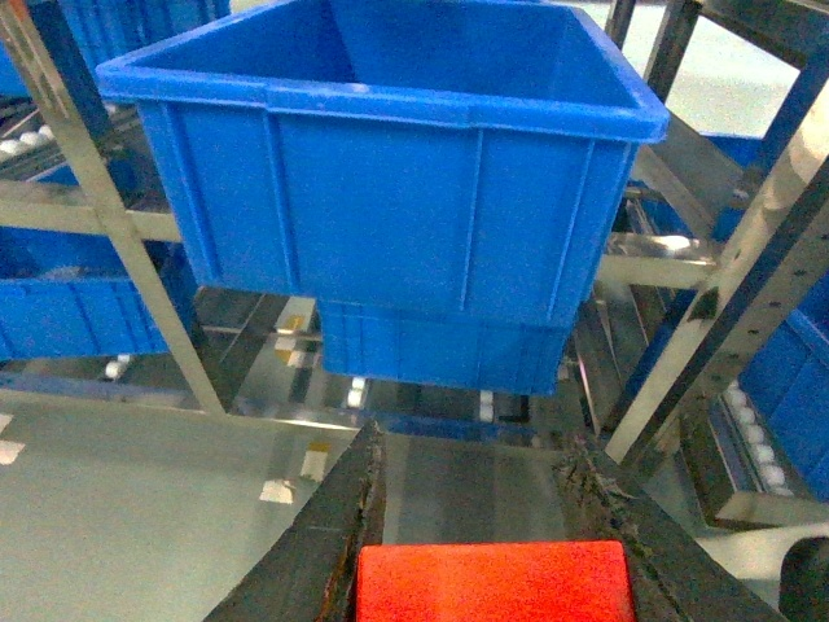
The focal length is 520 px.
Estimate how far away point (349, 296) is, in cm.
41.5
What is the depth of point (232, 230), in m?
0.39
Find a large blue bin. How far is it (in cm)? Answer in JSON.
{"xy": [398, 154], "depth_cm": 32.8}
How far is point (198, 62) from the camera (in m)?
0.41
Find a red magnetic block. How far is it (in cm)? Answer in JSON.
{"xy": [562, 582], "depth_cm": 6.6}
